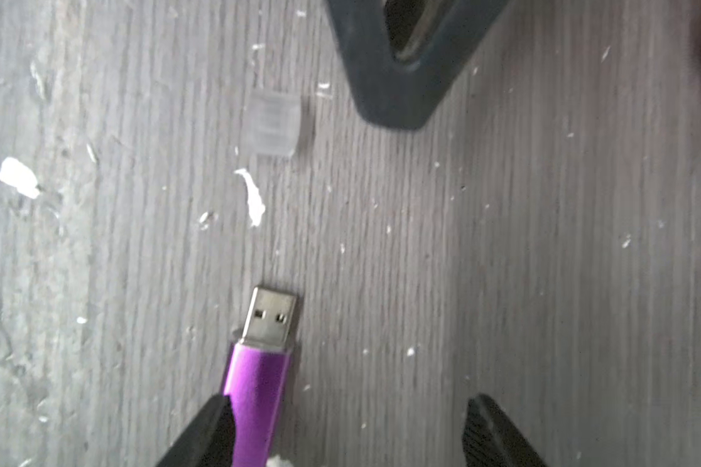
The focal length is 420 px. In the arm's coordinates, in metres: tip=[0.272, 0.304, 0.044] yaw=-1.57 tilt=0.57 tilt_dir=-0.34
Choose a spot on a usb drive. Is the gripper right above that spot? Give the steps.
Usb drive: at (260, 354)
Going straight down, the gripper lands at: (339, 364)
Error right in the image ≈ -0.023 m
Error up in the image ≈ 0.007 m
Image right, in the arm's axes = (cos(yaw), sin(yaw)) = (cos(-1.57), sin(-1.57)) = (0.001, -1.000)
Image up, in the arm's axes = (-sin(yaw), cos(yaw)) = (1.000, 0.001)
Move = error right × image right + error up × image up = -0.023 × (0.001, -1.000) + 0.007 × (1.000, 0.001) = (0.007, 0.023) m
Target = tip + move = (0.272, 0.304) + (0.007, 0.023) = (0.279, 0.327) m
Distance to move = √(0.007² + 0.023²) = 0.024 m
Lined up (within 0.02 m)? 0.024 ≥ 0.02, so no
